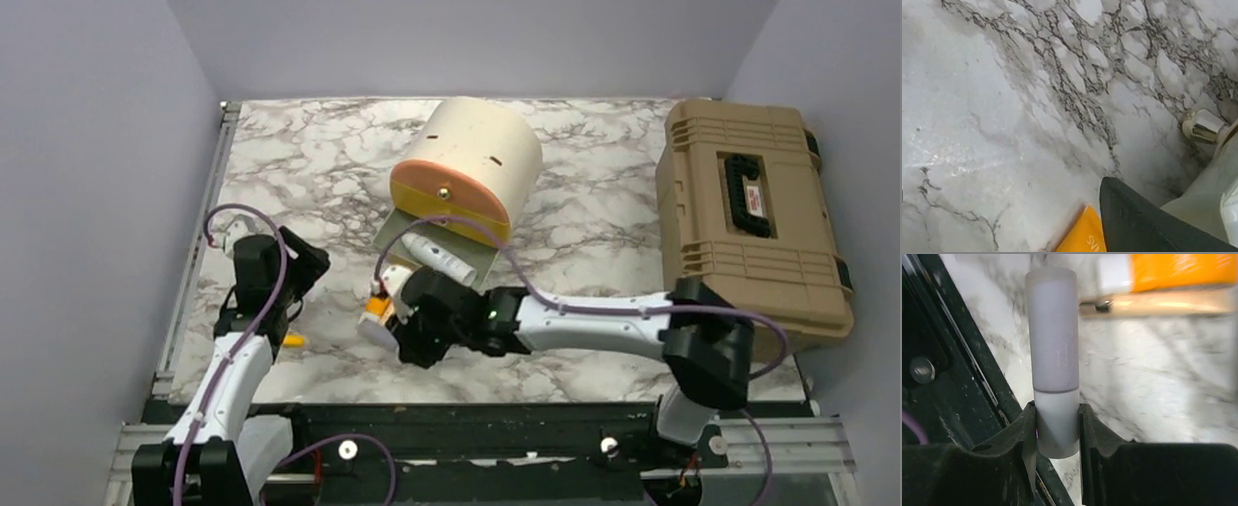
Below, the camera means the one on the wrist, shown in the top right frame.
Prompt: I want the one farther from the camera, point (1052, 144) or point (946, 178). Answer in JSON.
Response: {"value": "point (1052, 144)"}

Prompt: I want the one farther from the camera, point (1209, 129) or point (1191, 206). Answer in JSON.
Response: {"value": "point (1209, 129)"}

Prompt: I want the one farther from the camera, point (1118, 75) or point (1035, 43). Answer in JSON.
Response: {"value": "point (1118, 75)"}

Prompt: How far away does point (950, 56) sit from the point where this was shot, in centimeters? Answer in JSON.
Response: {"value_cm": 21.8}

Prompt: Now find how far point (1209, 129) is from point (1191, 206). (Unit: centimeters) Answer in JSON.
Response: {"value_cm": 10.8}

